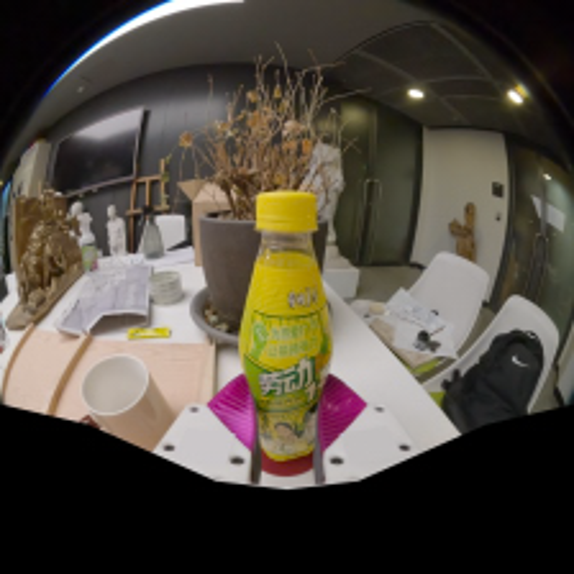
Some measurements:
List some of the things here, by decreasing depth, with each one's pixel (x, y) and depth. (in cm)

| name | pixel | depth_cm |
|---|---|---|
| white plaster statue | [116, 226] | 167.1 |
| white chair | [172, 229] | 150.6 |
| wooden board | [383, 329] | 90.6 |
| white chair | [452, 285] | 90.4 |
| glass bottle | [152, 247] | 73.4 |
| cardboard box | [206, 196] | 63.2 |
| gray plant pot | [229, 247] | 29.8 |
| white mug | [119, 393] | 17.5 |

